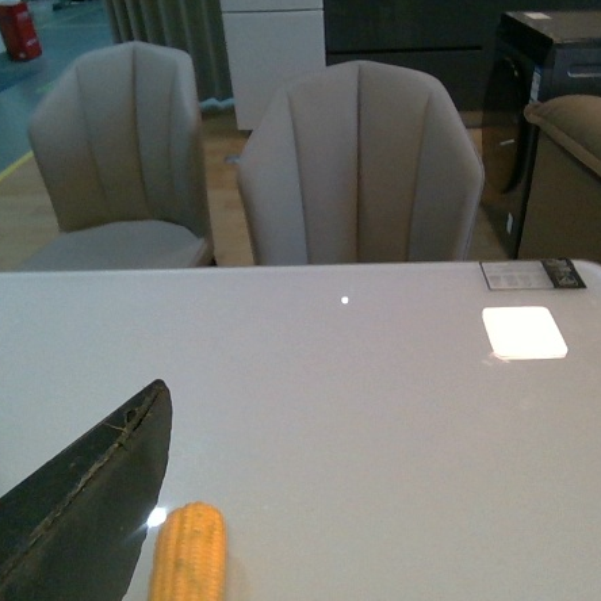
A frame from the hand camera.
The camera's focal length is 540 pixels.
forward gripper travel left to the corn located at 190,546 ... 5.7 inches
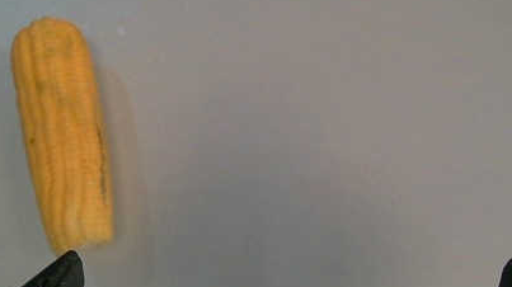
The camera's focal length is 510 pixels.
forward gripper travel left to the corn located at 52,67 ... 7.9 inches
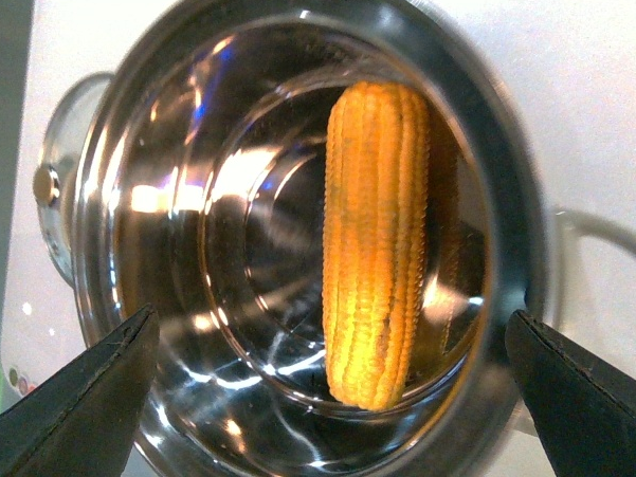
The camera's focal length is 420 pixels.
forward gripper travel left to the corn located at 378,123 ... 4.3 inches
